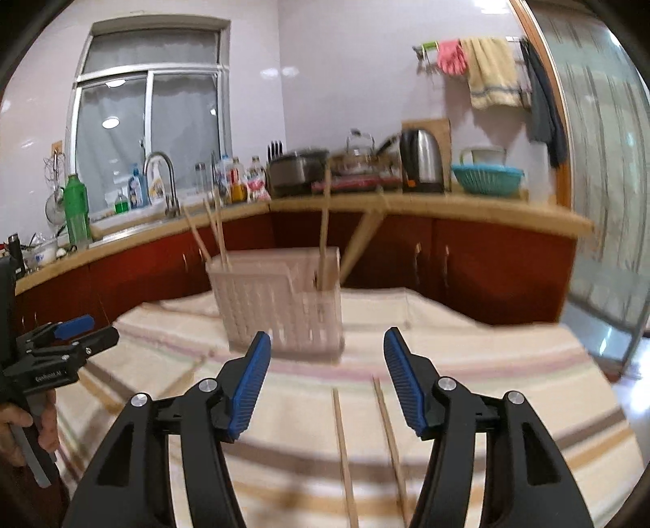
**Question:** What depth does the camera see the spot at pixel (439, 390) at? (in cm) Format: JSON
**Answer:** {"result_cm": 7.1}

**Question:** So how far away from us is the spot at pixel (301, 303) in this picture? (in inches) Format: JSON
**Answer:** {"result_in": 12.1}

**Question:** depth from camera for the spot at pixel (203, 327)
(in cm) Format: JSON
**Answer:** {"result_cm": 44.8}

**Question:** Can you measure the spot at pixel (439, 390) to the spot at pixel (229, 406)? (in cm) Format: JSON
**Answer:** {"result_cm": 7.0}

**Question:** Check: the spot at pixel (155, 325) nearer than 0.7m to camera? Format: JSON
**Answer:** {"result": true}

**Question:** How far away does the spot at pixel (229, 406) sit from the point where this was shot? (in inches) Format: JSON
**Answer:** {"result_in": 2.7}

